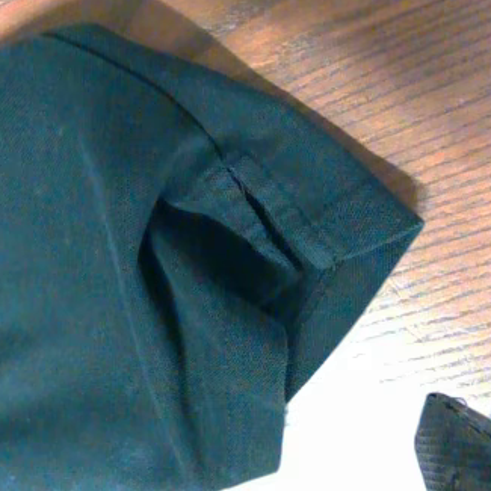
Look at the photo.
| gripper advance needed to reach the fabric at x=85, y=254 | 3.5 inches |
| the fabric L/R of the gripper | left |
